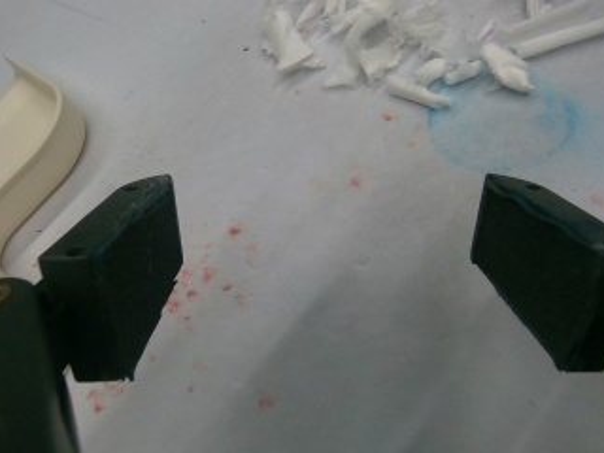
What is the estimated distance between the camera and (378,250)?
125 millimetres

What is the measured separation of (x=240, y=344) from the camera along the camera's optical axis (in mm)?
124

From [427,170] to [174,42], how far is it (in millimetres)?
152

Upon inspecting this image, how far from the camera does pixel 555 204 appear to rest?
0.078 meters

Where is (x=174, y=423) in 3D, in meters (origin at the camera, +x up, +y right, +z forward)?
(-0.057, -0.037, 0.118)

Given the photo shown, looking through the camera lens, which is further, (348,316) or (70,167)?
(70,167)

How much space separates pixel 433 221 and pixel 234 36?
0.137 m

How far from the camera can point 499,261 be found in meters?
0.087

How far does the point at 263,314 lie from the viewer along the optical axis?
126mm

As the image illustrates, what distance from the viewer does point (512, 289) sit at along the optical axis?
8.5 centimetres

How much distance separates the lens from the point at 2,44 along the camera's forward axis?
0.268m

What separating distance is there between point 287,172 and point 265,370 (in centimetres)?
6.9

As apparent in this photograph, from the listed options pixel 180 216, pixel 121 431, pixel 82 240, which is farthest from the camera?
pixel 180 216

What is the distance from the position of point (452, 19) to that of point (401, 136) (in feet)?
0.194

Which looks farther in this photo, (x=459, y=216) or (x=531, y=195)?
(x=459, y=216)

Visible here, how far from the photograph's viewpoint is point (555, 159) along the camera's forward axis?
0.122 m

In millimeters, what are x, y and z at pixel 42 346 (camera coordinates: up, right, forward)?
(-17, -37, 59)

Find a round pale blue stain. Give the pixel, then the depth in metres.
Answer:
[503,129], 0.132 metres
